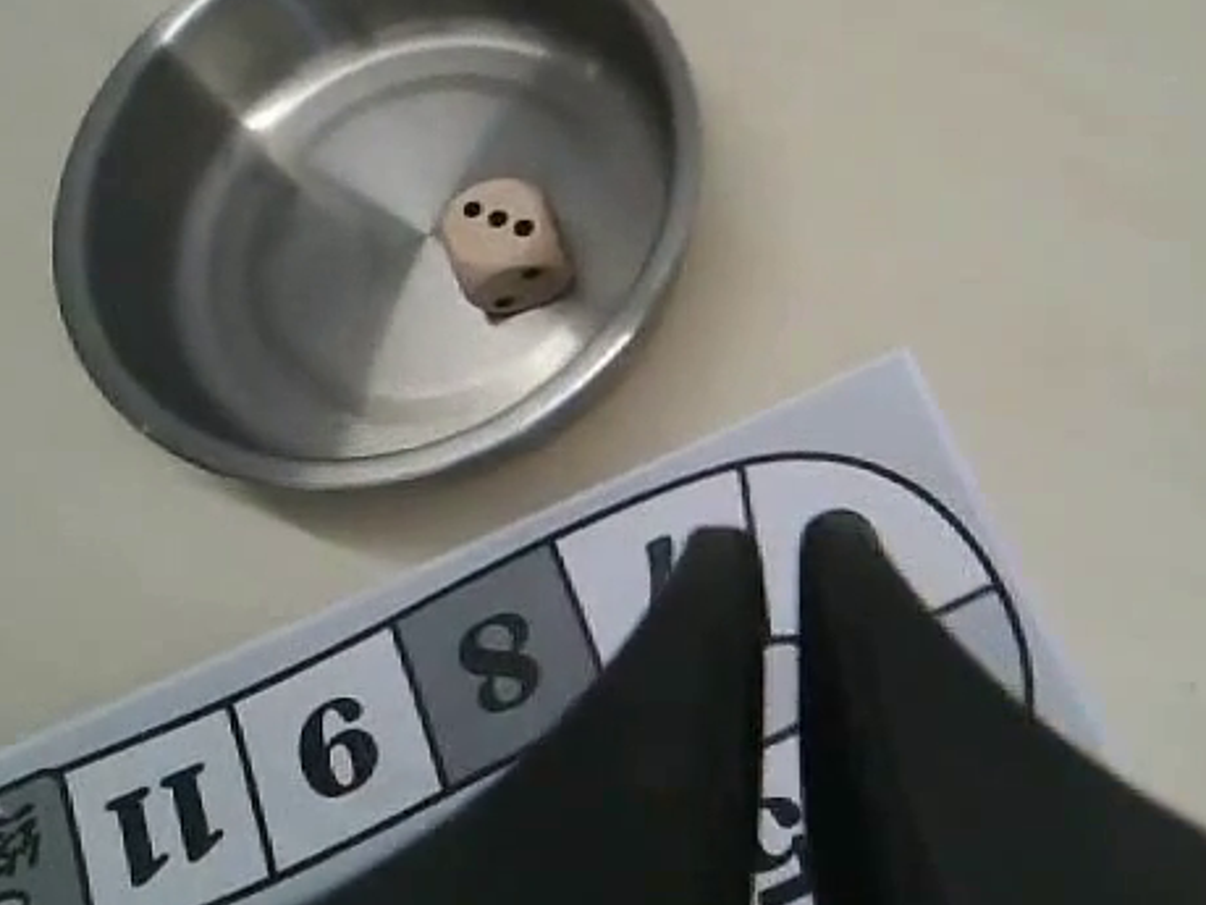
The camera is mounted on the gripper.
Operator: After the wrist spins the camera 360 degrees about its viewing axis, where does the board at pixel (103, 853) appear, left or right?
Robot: Left.
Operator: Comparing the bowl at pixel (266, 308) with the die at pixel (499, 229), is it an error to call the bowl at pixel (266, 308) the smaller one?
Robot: Yes.
